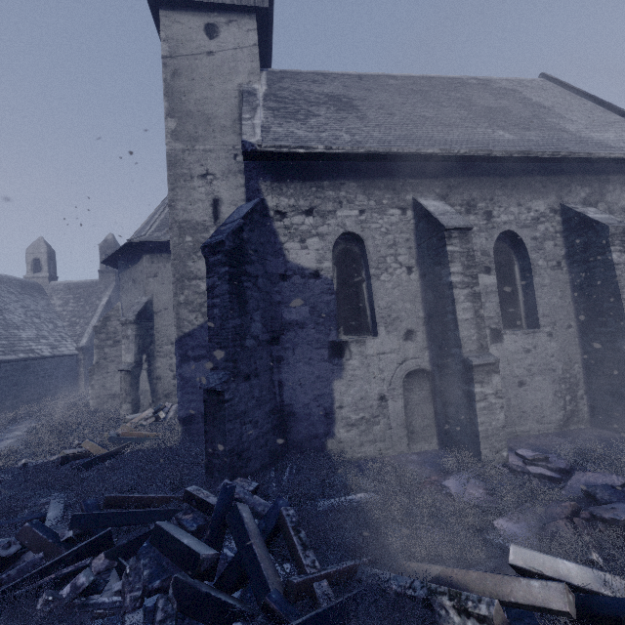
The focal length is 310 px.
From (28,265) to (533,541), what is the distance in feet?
119

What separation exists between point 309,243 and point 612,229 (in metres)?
7.22

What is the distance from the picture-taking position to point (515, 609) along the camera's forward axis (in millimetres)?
2924

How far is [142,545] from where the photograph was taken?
15.0 ft

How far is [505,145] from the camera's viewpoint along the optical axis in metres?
8.70

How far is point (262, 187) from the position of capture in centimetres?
743

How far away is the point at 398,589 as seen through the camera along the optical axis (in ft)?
10.4

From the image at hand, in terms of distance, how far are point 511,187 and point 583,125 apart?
490 centimetres

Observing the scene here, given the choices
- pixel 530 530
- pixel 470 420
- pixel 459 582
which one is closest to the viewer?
pixel 459 582

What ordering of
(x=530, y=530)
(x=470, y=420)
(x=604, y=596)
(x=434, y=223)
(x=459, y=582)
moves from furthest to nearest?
(x=434, y=223), (x=470, y=420), (x=530, y=530), (x=459, y=582), (x=604, y=596)

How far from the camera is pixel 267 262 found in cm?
718

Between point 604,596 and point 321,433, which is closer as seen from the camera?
point 604,596

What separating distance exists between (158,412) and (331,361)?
718 centimetres

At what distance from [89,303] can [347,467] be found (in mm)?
26412

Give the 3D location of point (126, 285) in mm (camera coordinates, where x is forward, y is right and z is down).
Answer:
(14633, -8711, -1258)

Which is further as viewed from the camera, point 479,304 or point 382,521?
point 479,304

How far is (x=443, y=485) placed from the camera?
18.4ft

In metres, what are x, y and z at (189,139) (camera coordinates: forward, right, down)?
(9.73, -3.82, -5.40)

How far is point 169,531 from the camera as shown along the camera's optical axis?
425cm

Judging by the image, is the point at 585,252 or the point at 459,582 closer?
the point at 459,582

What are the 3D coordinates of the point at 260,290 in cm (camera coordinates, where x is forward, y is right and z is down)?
(691, -115, -49)

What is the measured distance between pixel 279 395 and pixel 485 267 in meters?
6.15

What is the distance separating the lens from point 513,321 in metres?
8.53
